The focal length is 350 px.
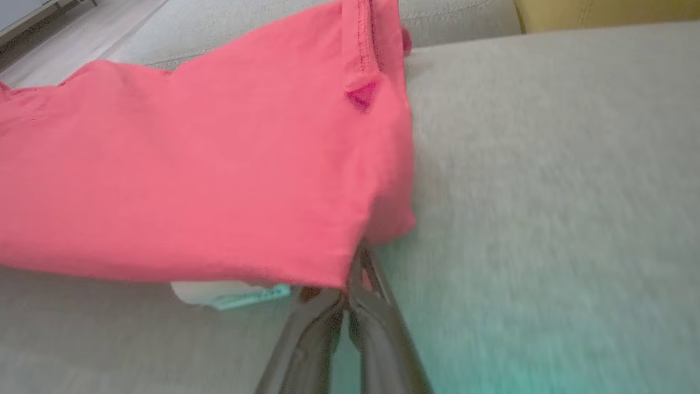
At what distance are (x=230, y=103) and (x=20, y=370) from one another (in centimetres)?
15.3

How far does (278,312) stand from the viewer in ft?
0.379

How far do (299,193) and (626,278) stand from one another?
4.26 inches

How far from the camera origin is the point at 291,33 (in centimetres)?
24.1

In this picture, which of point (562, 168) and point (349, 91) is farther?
point (349, 91)

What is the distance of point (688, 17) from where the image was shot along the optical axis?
0.313 meters

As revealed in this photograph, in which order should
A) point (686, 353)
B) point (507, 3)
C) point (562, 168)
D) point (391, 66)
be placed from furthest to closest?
point (507, 3) > point (391, 66) > point (562, 168) > point (686, 353)

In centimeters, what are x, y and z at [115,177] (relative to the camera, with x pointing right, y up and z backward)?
(-11.0, 0.9, -16.3)

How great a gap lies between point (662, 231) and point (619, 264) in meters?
0.022

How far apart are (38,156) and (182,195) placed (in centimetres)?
11.1

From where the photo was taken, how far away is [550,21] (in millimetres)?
389

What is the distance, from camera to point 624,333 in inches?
3.70

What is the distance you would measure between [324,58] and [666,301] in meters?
0.197

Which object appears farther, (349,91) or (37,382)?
(349,91)

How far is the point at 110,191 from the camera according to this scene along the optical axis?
0.155m

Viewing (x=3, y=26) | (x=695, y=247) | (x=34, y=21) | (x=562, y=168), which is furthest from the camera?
(x=34, y=21)

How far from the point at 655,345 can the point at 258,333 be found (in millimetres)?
114

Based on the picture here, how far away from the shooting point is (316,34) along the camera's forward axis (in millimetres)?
235

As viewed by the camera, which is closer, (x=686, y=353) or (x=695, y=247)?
(x=686, y=353)

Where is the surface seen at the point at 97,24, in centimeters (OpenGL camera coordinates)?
(-155.3, 106.3, -215.2)

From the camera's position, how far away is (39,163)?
181 mm

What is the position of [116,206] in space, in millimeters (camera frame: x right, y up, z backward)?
(-98, -4, -145)

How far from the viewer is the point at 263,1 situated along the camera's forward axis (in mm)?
470
